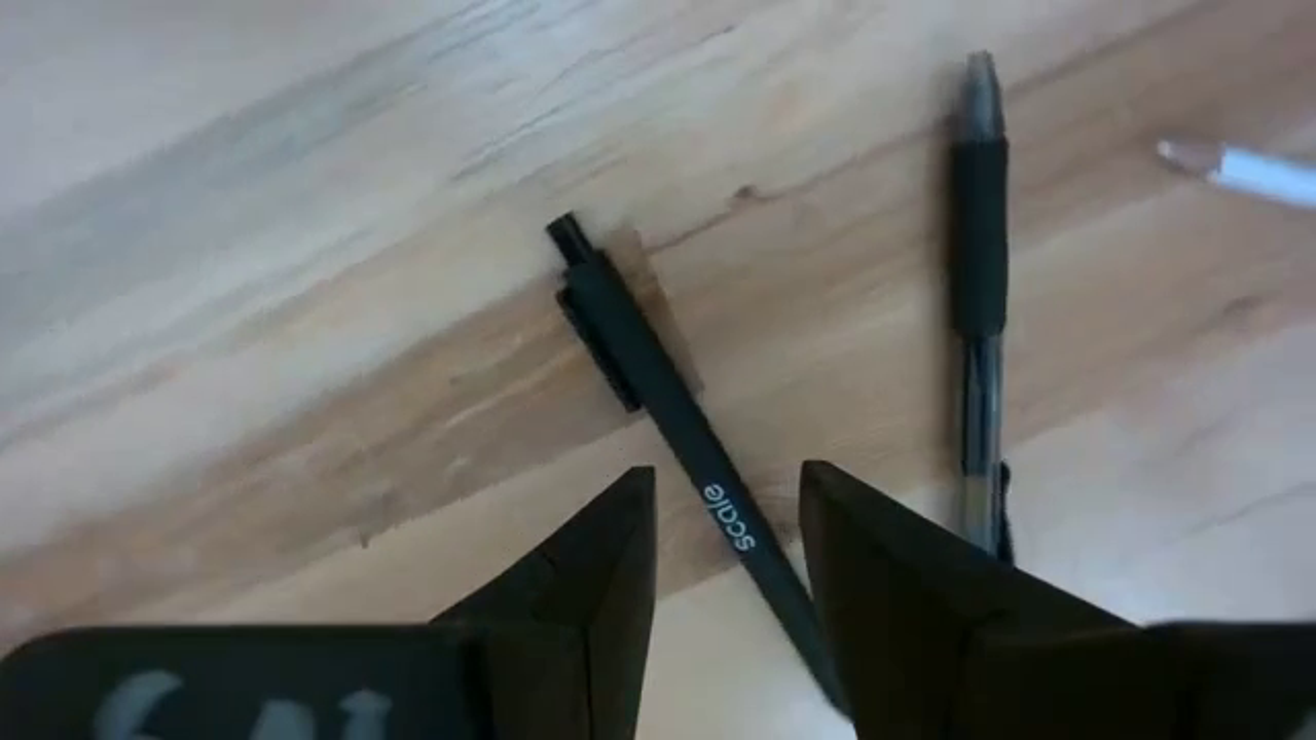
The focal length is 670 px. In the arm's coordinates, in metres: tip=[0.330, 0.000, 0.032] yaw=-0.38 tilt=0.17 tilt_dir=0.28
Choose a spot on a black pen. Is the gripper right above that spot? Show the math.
Black pen: at (669, 420)
Going straight down, the gripper lands at: (690, 425)
Gap right in the picture ≈ -0.005 m
Gap up in the picture ≈ 0.001 m
Picture right, in the arm's axes = (cos(yaw), sin(yaw)) = (cos(-0.38), sin(-0.38)) = (0.929, -0.371)
Picture up, in the arm's axes = (-sin(yaw), cos(yaw)) = (0.371, 0.929)
Move = gap right × picture right + gap up × picture up = -0.005 × (0.929, -0.371) + 0.001 × (0.371, 0.929) = (-0.004, 0.003) m
Target = tip + move = (0.330, 0.000) + (-0.004, 0.003) = (0.326, 0.003) m
Length of the move = √((-0.004)² + 0.003²) = 0.005 m
Lined up (within 0.02 m)? 0.005 < 0.02, so yes
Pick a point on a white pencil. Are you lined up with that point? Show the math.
White pencil: at (1245, 173)
Going straight down, the gripper lands at: (690, 425)
Gap right in the picture ≈ 0.119 m
Gap up in the picture ≈ 0.053 m
Picture right, in the arm's axes = (cos(yaw), sin(yaw)) = (cos(-0.38), sin(-0.38)) = (0.929, -0.371)
Picture up, in the arm's axes = (-sin(yaw), cos(yaw)) = (0.371, 0.929)
Move = gap right × picture right + gap up × picture up = 0.119 × (0.929, -0.371) + 0.053 × (0.371, 0.929) = (0.130, 0.005) m
Target = tip + move = (0.330, 0.000) + (0.130, 0.005) = (0.460, 0.005) m
Length of the move = √(0.130² + 0.005²) = 0.130 m
Lined up (within 0.02 m)? 0.130 ≥ 0.02, so no
